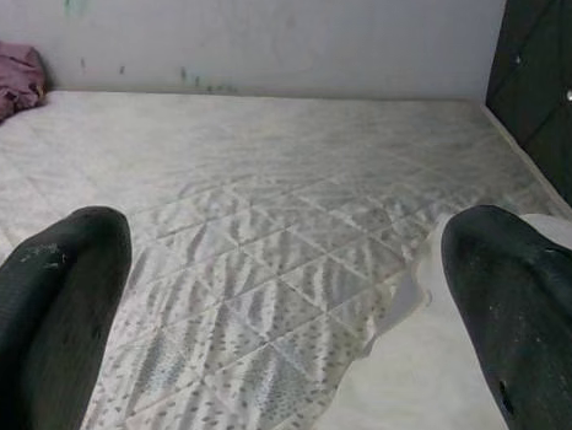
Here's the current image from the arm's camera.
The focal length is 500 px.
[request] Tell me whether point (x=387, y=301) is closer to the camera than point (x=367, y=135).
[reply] Yep.
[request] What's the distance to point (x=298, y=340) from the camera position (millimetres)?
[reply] Point (x=298, y=340) sits about 618 millimeters away.
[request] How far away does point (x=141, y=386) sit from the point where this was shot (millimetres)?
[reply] The camera is 552 millimeters from point (x=141, y=386).
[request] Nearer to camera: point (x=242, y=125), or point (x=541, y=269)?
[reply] Going with point (x=541, y=269).
